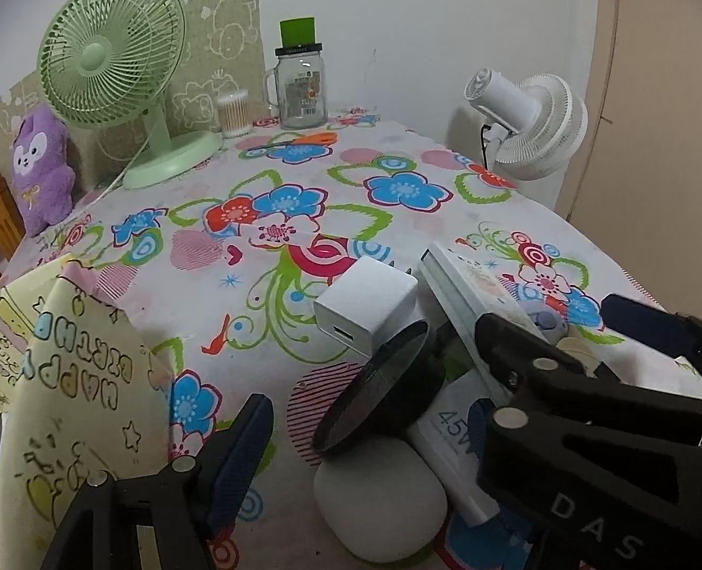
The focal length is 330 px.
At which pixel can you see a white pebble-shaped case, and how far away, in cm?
(381,505), 10.1 cm

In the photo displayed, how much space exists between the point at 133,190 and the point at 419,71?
2.027ft

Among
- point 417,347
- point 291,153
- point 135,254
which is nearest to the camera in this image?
point 417,347

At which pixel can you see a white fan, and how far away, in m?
(534, 118), 0.559 m

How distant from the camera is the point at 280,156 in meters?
0.384

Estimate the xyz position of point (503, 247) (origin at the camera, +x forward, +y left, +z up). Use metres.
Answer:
(0.234, -0.118, 0.031)

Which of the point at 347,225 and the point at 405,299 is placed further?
the point at 347,225

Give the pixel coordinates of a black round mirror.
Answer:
[381, 394]

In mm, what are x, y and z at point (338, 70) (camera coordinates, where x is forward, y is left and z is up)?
(550, 31, 432)

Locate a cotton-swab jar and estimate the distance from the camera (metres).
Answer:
(234,112), 0.458 metres

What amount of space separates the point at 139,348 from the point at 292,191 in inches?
8.67

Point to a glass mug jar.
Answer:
[302, 86]

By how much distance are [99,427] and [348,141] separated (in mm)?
417

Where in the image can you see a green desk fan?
(116,65)

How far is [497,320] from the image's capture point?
107 millimetres

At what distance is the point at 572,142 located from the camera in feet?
1.651

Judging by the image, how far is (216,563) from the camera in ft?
0.306

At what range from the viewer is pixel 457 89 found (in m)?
0.671

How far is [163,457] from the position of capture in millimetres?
122

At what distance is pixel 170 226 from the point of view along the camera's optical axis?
0.285m

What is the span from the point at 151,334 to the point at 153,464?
0.102 meters

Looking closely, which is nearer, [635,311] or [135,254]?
[635,311]

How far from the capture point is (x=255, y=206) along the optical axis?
0.963ft
